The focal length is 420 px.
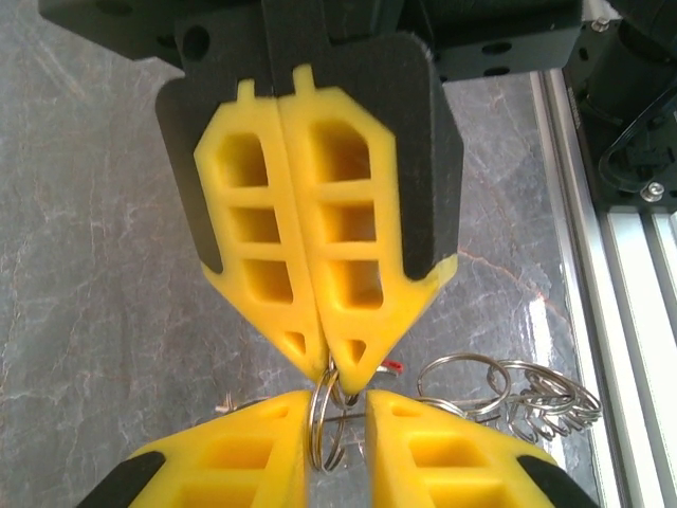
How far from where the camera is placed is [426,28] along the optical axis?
0.294 feet

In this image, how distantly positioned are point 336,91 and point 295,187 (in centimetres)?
1.8

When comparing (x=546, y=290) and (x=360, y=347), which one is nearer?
(x=360, y=347)

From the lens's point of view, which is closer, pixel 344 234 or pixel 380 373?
pixel 344 234

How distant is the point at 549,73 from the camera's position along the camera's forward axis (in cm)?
36.2

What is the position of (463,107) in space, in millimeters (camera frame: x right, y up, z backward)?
(112, 126, -355)

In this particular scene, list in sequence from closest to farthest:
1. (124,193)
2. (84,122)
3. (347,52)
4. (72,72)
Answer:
(347,52) < (124,193) < (84,122) < (72,72)

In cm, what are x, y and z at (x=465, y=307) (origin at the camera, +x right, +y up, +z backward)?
(8.9, -3.5, -27.9)

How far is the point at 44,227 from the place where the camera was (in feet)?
1.132

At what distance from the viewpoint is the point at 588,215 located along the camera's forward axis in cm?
30.0

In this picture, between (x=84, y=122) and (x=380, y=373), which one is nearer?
(x=380, y=373)

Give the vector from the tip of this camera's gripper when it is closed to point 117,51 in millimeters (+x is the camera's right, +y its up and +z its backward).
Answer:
(-51, 82, -2)

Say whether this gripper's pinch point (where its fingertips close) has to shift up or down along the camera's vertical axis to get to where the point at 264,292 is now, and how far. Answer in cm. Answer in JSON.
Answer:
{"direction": "up", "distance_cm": 2.7}

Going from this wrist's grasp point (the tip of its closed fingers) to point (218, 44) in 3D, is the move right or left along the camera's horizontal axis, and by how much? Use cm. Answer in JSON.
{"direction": "left", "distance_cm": 2.1}

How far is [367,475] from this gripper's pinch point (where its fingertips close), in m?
0.177

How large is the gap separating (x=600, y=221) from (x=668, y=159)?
0.217 ft

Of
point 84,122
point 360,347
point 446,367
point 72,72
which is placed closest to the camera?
point 360,347

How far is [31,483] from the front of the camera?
258mm

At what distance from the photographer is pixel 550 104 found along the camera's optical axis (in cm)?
34.9

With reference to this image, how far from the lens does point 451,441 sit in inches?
2.81

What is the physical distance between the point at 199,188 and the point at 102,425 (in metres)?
0.256

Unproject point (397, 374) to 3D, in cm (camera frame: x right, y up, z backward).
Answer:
(4.1, -7.6, -26.4)

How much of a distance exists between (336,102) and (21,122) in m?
0.469

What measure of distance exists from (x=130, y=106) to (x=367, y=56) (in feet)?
1.337

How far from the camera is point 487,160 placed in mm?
330

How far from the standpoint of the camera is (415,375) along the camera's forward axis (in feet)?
0.864

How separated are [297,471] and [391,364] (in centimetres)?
20.6
